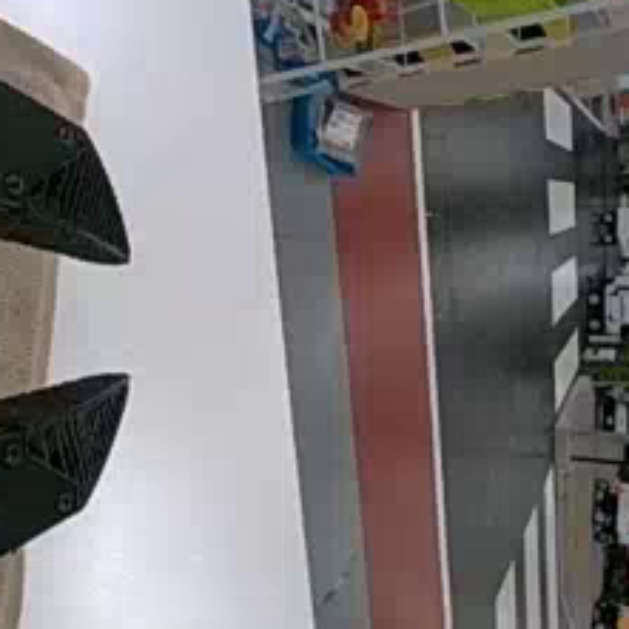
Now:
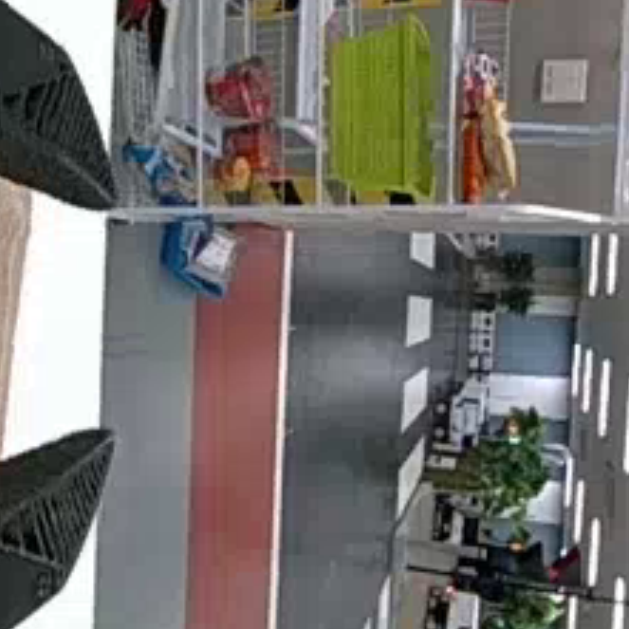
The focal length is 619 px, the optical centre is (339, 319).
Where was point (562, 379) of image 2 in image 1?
out of view
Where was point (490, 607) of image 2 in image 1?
out of view
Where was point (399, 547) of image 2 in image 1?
[562, 439]
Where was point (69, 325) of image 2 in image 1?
[222, 7]
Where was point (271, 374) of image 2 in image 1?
[413, 262]
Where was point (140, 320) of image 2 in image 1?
[281, 206]
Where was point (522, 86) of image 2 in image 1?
out of view
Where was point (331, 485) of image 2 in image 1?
[485, 374]
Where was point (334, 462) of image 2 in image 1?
[485, 352]
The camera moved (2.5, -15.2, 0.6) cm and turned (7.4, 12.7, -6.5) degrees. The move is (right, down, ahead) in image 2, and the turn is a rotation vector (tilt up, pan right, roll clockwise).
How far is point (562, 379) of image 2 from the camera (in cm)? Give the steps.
In image 1: out of view, so can't triangulate
Depth by eye ≈ 1239.0 cm
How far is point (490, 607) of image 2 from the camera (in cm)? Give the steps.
In image 1: out of view, so can't triangulate
Depth by eye ≈ 1044.4 cm
